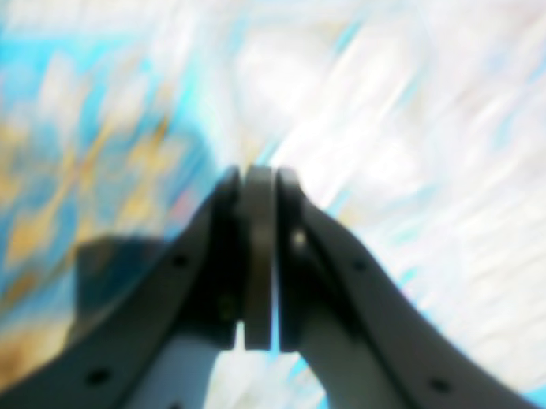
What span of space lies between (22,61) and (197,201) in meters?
0.066

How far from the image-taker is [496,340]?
196 millimetres

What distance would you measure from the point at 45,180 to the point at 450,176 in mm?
153

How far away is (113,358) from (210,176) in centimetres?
9.4

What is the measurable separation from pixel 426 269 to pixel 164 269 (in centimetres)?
13.3

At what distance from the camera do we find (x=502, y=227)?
0.635 ft

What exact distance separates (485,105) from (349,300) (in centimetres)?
15.0

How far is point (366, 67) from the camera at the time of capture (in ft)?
0.549

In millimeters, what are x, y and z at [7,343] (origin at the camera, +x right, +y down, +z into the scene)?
(-81, 43, 129)

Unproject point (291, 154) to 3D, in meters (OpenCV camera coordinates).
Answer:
(0.007, -0.018, 0.159)

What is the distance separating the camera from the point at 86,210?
0.444ft

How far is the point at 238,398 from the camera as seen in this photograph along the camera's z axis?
15.6 centimetres

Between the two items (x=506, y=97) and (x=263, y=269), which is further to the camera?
(x=506, y=97)

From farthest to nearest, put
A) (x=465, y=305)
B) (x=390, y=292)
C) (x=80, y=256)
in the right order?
(x=465, y=305), (x=80, y=256), (x=390, y=292)

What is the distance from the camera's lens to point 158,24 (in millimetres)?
141

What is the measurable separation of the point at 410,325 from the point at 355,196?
103 millimetres

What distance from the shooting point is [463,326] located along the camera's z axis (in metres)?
0.189

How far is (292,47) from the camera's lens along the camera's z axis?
0.157 meters

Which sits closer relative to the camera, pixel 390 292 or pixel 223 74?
pixel 390 292

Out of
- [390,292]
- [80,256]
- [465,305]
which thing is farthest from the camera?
[465,305]

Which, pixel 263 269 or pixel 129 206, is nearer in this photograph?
pixel 263 269

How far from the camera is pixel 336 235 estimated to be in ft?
0.299

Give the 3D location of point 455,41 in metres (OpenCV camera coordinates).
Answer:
(0.075, -0.067, 0.181)
